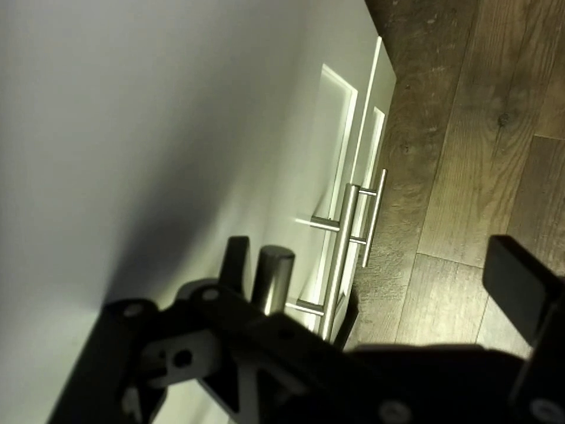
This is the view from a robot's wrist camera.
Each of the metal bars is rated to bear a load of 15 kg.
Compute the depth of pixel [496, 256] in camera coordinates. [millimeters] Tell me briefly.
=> The z-distance from the camera to pixel [496, 256] is 152 mm.
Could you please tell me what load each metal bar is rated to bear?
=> 15 kg
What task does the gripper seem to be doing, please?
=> Probably opening or closing a cabinet by its handle
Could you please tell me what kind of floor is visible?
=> A wood-plank floor
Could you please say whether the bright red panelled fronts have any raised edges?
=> The panelled fronts are white, not red
